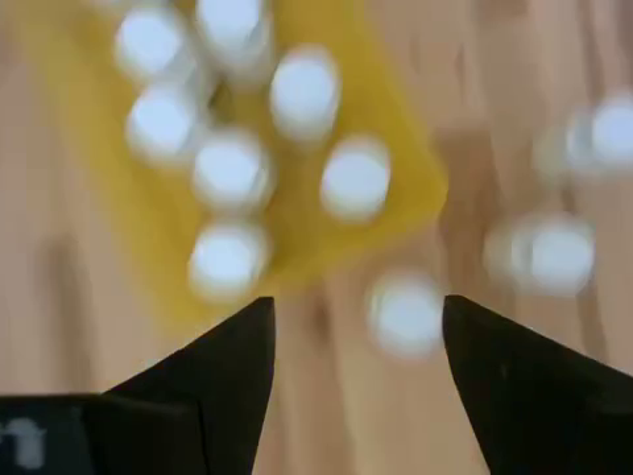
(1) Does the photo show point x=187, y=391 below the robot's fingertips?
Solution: Yes.
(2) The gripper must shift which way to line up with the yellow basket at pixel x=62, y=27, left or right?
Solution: Left.
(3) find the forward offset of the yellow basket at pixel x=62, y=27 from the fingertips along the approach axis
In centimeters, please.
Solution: ~24.6 cm.
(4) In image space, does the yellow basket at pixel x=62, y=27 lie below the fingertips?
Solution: No.
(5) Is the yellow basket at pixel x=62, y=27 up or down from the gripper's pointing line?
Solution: Up.
